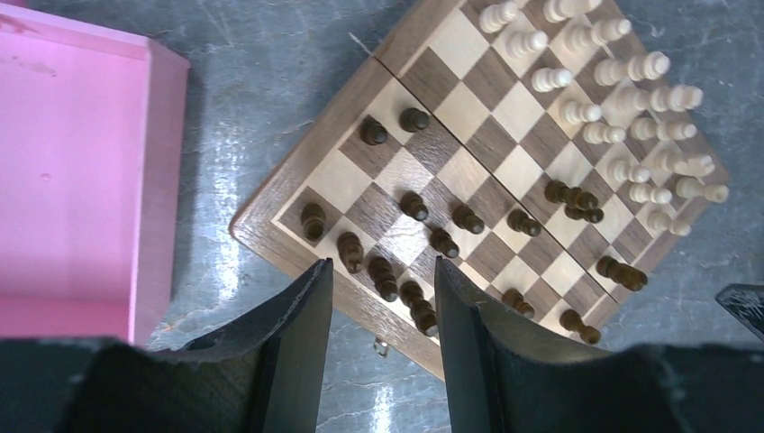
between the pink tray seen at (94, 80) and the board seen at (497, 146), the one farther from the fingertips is the pink tray.
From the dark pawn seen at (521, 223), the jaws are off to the left as seen in the photo.
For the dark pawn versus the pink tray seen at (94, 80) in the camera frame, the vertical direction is down.
